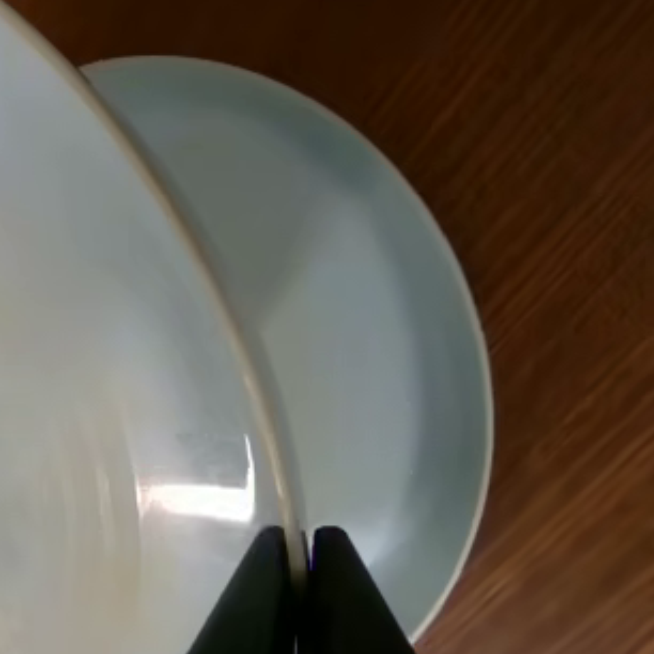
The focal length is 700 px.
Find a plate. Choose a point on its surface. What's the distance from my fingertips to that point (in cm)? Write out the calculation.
Where the fingertips would meet: pixel (300, 557), depth: about 9.5 cm
Plate: pixel (300, 208), depth: about 19.1 cm
Forward = object depth - fingertip depth = 19.1 - 9.5 = 9.6 cm
Right of the fingertips: about 0.0 cm
Down from the fingertips: about -6.1 cm
Distance = sqrt(forward^2 + right^2 + down^2) = sqrt(9.6^2 + 0.0^2 + (-6.1)^2) = 11.4 cm
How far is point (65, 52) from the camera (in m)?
0.208
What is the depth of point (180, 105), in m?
0.193
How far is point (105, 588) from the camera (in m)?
0.106
